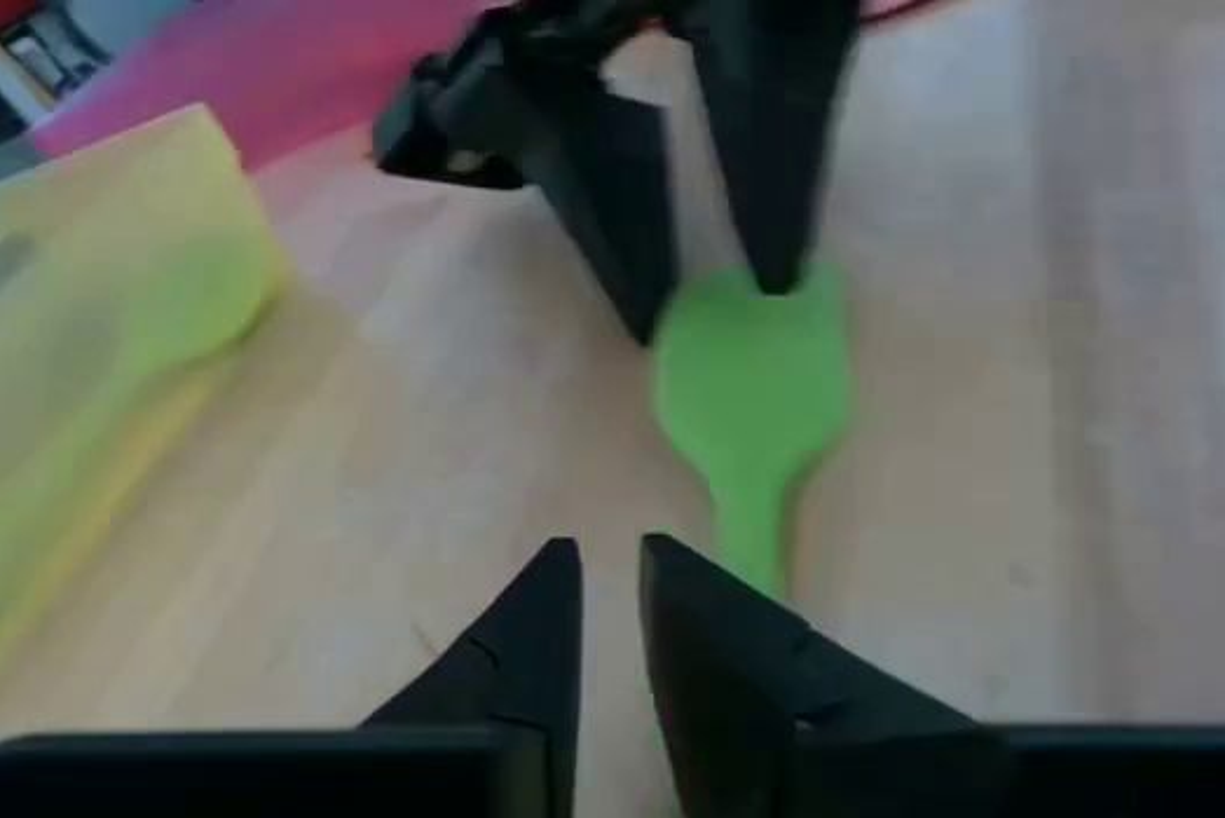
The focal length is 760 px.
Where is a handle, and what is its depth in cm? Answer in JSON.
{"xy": [755, 521], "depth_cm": 12.0}
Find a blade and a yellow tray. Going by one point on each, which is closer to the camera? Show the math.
Blade: pixel (757, 378), depth ~ 14.1 cm
Yellow tray: pixel (33, 399), depth ~ 21.5 cm
Depths: 14.1 < 21.5
Closer: blade
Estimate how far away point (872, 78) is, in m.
0.184
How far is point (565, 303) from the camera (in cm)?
19.4
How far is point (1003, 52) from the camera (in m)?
0.166
